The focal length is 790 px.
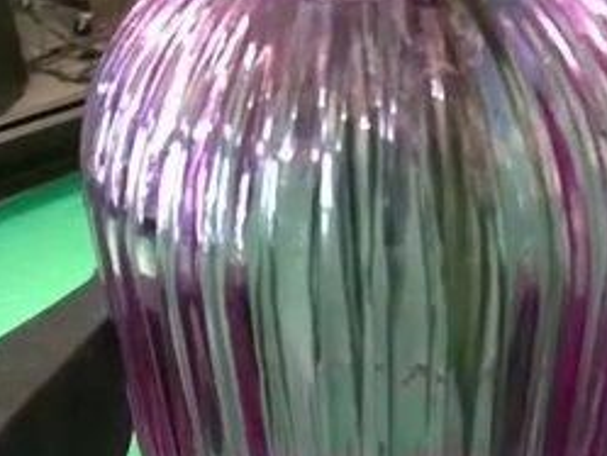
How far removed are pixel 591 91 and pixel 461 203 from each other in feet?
0.056

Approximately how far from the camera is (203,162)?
0.232 ft

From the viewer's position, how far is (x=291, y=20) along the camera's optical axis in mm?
70

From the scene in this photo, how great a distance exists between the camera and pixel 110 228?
0.259ft

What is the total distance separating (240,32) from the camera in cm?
7.2

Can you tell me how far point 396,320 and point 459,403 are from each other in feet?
0.037

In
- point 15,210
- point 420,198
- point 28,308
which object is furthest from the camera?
point 15,210

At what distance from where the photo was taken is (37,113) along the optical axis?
0.275m

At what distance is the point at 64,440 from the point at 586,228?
53mm

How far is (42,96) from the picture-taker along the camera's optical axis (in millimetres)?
2524

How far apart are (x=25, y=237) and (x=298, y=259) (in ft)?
0.632

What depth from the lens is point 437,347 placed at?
7.3 cm

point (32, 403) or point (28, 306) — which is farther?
point (28, 306)

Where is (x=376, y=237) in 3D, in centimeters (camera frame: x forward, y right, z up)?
(6.9, 0.6, -0.1)

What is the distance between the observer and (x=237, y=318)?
73mm

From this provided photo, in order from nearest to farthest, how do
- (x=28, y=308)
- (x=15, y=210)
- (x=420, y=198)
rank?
(x=420, y=198) < (x=28, y=308) < (x=15, y=210)

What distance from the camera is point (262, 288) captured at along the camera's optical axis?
0.071m

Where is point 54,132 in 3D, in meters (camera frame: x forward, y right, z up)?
(0.269, -0.087, 0.033)

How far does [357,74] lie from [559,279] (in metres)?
0.026

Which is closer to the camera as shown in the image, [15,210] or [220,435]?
[220,435]

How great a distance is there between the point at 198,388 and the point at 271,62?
0.033m

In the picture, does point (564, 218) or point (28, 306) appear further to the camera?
point (28, 306)

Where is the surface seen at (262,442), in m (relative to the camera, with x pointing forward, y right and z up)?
(0.080, -0.004, -0.021)
